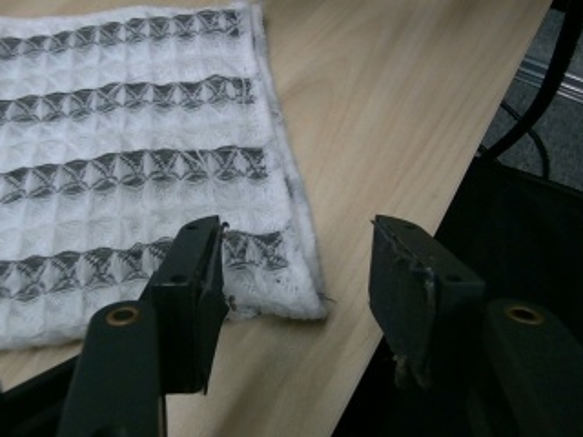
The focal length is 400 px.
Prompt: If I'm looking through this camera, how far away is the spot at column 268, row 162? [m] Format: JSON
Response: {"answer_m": 0.133}

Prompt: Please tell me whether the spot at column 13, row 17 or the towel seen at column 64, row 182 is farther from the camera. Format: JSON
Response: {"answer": "spot at column 13, row 17"}

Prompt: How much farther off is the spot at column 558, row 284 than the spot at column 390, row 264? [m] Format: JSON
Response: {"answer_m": 0.150}

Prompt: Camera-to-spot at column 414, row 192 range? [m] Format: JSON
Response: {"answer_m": 0.138}

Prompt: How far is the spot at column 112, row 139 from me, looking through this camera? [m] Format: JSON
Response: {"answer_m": 0.136}

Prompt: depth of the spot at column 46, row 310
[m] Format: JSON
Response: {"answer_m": 0.108}

